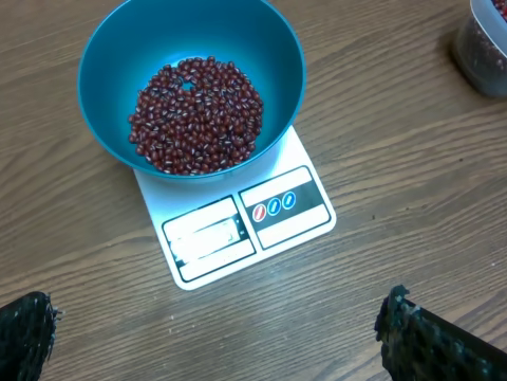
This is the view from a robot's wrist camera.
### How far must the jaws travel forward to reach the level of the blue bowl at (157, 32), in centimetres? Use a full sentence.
For the fingertips to be even with the blue bowl at (157, 32), the arm must advance 26.0 cm.

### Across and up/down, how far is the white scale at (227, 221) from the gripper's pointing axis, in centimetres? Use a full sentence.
In the gripper's frame, pointing the fingers straight at the white scale at (227, 221) calls for a shift of 0.6 cm right and 8.4 cm down.

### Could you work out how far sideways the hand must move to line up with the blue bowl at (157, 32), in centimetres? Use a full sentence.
The off-center distance of the blue bowl at (157, 32) from the gripper centerline is 5.5 cm left.

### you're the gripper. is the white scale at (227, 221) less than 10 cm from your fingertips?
no

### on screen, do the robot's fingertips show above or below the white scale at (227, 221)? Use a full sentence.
The robot's fingertips appear below the white scale at (227, 221) in the image.

